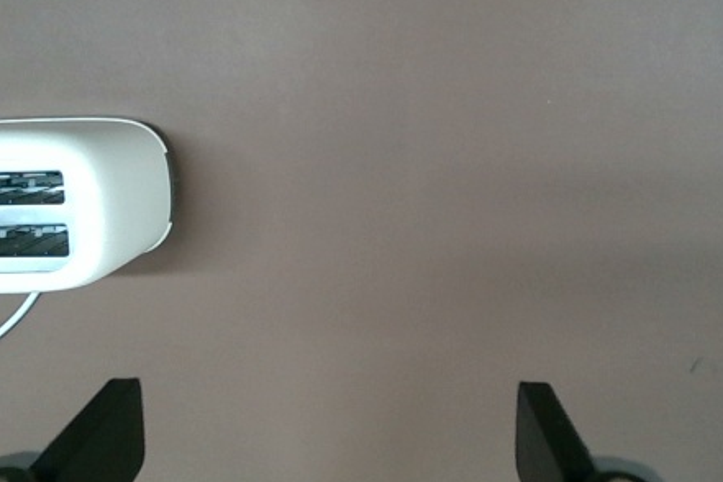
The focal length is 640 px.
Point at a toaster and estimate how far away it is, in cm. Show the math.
Pixel: (5, 215)
Edges: (6, 122), (6, 292)
Size in pixels = 292 − 122 = 170 px
Actual size ≈ 14.0 cm
Depth = focal length × actual size / size in pixels = 640 × 14.0 / 170 = 52.7 cm
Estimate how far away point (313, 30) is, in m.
0.620
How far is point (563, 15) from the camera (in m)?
0.613
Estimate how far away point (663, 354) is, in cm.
65.2
